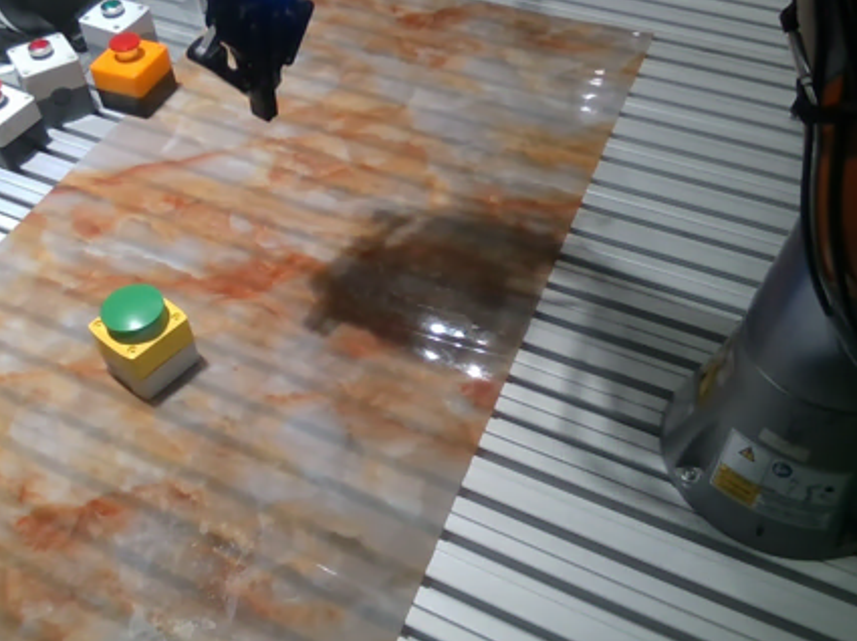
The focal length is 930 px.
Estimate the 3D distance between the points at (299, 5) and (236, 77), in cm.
8.9
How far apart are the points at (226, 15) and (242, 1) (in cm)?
2.2
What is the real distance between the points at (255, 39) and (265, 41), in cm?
2.1
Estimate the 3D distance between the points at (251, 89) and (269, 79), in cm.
2.2
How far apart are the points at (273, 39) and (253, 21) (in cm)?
3.4
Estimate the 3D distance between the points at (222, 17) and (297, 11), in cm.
8.5
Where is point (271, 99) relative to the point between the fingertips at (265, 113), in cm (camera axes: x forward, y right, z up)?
-1.2, 0.7, 1.0
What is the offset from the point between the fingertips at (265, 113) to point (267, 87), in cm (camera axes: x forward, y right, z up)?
-1.9, 0.4, 2.0
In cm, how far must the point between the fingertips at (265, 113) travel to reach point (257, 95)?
3.2
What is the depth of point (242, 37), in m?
0.761
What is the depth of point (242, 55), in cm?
78.6
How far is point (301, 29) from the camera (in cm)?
80.7
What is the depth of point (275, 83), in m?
0.817
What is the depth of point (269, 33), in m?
0.781
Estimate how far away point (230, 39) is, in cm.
75.3
